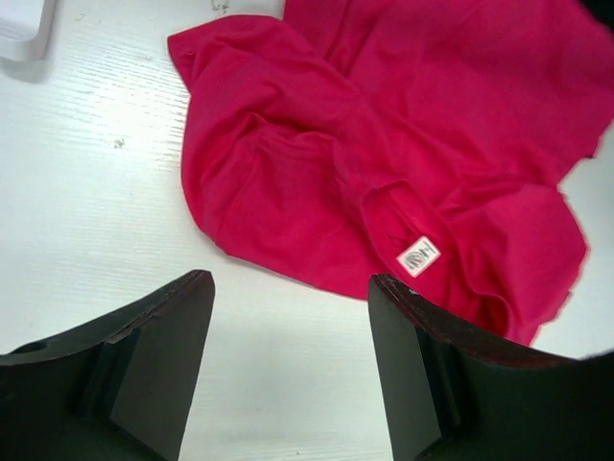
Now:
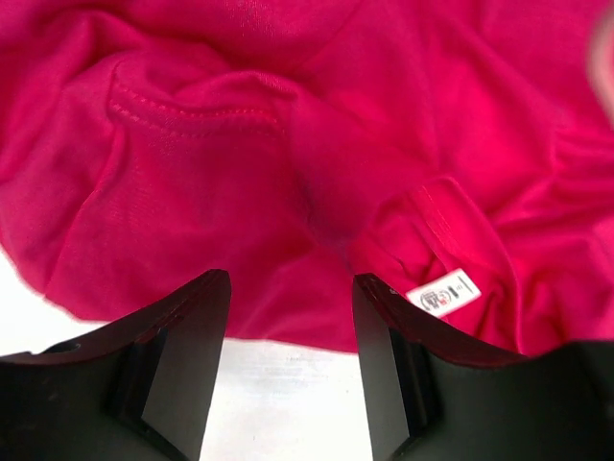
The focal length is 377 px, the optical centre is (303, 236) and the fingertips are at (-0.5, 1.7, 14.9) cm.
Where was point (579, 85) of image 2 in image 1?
[463, 140]
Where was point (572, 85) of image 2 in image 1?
[459, 141]
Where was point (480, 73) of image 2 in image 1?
[412, 137]
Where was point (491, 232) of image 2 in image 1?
[439, 217]
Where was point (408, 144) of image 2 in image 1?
[384, 168]
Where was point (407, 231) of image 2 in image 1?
[391, 217]
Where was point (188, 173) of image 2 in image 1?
[285, 179]
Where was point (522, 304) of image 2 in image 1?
[467, 264]
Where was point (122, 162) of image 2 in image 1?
[256, 174]
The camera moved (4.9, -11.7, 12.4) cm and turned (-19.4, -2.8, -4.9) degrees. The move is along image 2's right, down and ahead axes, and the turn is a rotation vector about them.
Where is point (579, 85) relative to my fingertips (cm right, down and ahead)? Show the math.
Same point in image 1: (463, 140)
Lens distortion: small
With the camera's turn undone = (463, 140) rotated by (19.4, 2.8, 4.9) degrees = (528, -1)
Parallax in y = -1 − 85 = -86 px
Pixels from centre = -1 − 236 = -237 px
Depth = (focal length × move down − pixels from centre × move ahead) ÷ parallax = (377 × (-11.7) − (-237) × 12.4) ÷ (-86) = (-4410.9 − (-2938.8)) ÷ (-86) = -1472.1 ÷ (-86) = 17.1 cm
Right of the camera ≈ 12.8 cm
Down from the camera ≈ -6.9 cm
Offset = (right, down, depth) − fingertips = (12.8, -6.9, 17.1) − (-0.5, 1.7, 14.9) = (13.3, -8.6, 2.2) cm
Is that point where the fingertips would close? no
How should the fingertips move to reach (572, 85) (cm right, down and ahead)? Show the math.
Same point in image 1: (459, 141)
Lens distortion: small
With the camera's turn undone = (459, 141) rotated by (19.4, 2.8, 4.9) degrees = (523, 0)
Parallax in y = 0 − 85 = -85 px
Pixels from centre = 0 − 236 = -236 px
Depth = (focal length × move down − pixels from centre × move ahead) ÷ parallax = (377 × (-11.7) − (-236) × 12.4) ÷ (-85) = (-4410.9 − (-2926.4)) ÷ (-85) = -1484.5 ÷ (-85) = 17.5 cm
Right of the camera ≈ 12.7 cm
Down from the camera ≈ -7.1 cm
Offset = (right, down, depth) − fingertips = (12.7, -7.1, 17.5) − (-0.5, 1.7, 14.9) = (13.2, -8.8, 2.6) cm
Is that point where the fingertips would close? no
